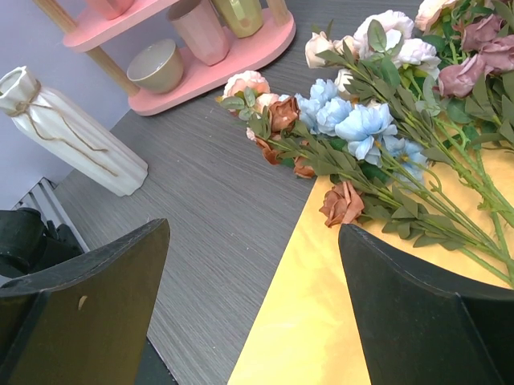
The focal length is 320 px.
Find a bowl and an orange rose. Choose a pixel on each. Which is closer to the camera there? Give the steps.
Bowl: at (165, 59), depth ≈ 63.6 cm
Orange rose: at (343, 204), depth ≈ 32.1 cm
Comparison: 32.1 < 63.6
Closer: orange rose
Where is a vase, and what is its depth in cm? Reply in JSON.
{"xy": [42, 112], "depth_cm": 42.3}
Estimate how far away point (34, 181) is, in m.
0.73
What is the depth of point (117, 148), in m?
0.52
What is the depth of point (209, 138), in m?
0.56
